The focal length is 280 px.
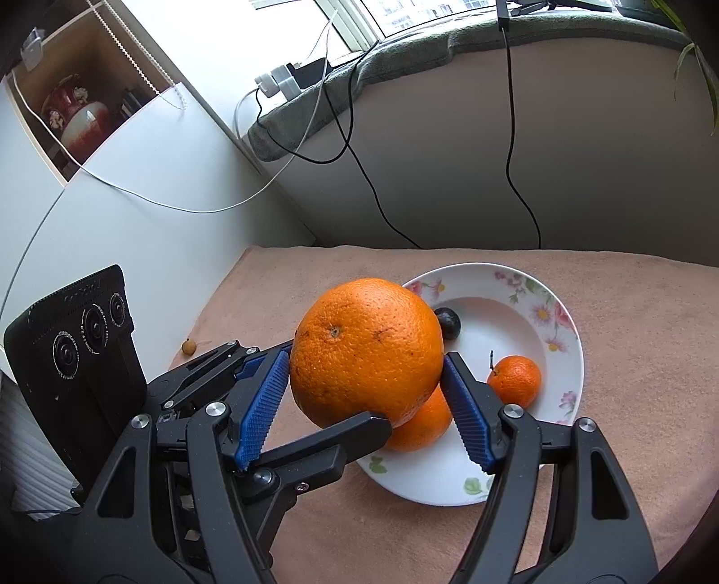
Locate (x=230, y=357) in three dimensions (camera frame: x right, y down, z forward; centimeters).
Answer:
(-8.1, 4.6, 15.4)

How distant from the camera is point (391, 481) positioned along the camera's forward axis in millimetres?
145

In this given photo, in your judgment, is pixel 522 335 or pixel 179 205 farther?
pixel 179 205

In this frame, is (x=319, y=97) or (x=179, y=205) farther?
(x=179, y=205)

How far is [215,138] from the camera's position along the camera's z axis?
1.506 feet

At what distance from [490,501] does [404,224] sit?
0.46 meters

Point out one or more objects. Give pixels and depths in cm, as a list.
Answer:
- floral plate [553, 314]: 15.5 cm
- lone brown fruit [188, 346]: 43.0 cm
- dark plum [448, 321]: 20.5 cm

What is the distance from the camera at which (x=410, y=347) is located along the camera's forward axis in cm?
10.0

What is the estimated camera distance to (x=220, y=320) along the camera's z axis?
44.3 centimetres

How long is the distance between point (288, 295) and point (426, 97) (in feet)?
1.04

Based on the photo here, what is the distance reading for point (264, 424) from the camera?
0.275 feet

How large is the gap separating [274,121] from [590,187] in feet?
1.62

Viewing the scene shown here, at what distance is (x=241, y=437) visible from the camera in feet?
0.22

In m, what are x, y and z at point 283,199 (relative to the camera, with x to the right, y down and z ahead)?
(-0.182, -0.197, 0.608)

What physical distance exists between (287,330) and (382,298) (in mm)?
248

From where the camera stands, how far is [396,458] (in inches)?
6.33

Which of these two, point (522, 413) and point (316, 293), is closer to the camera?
point (522, 413)

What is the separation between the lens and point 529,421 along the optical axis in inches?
2.57
